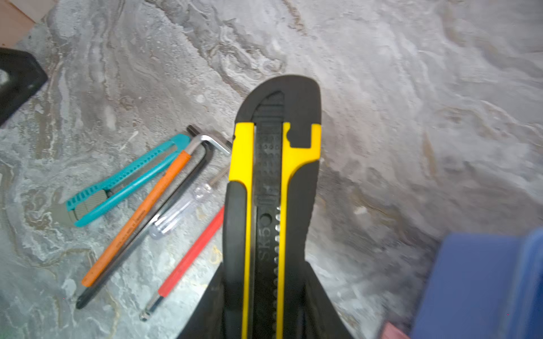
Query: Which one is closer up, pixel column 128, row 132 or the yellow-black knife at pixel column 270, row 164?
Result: The yellow-black knife at pixel column 270, row 164.
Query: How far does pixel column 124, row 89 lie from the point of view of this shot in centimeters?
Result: 24.2 centimeters.
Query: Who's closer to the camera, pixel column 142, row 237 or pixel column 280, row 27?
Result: Pixel column 142, row 237.
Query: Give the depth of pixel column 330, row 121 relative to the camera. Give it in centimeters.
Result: 21.8 centimeters.
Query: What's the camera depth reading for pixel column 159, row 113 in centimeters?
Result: 23.2 centimeters.
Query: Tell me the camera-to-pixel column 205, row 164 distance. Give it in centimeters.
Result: 21.2 centimeters.
